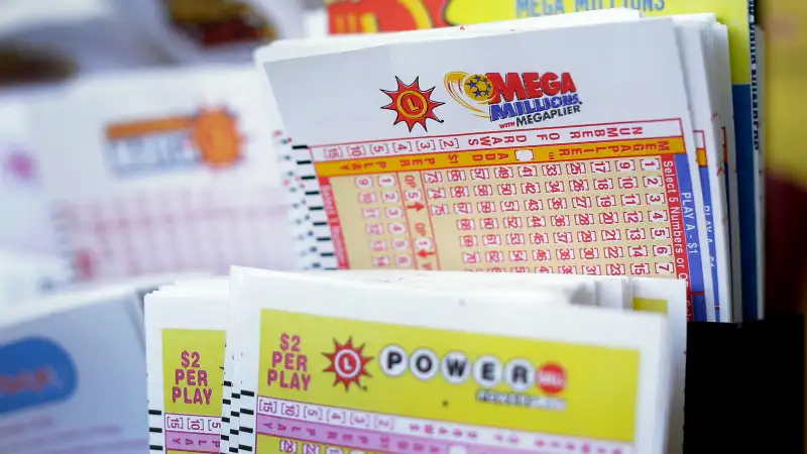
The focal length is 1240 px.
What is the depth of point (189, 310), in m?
0.25
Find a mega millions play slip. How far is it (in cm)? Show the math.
Pixel: (515, 148)
Opposite edges: (285, 128), (725, 160)
Span in pixels = √((725 - 285)² + (160 - 128)²) = 441 px
Real span ≈ 9.0 cm
Depth = focal length × real span / span in pixels = 1240 × 9.0 / 441 = 25.3 cm
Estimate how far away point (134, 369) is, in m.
0.29
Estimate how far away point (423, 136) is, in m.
0.26
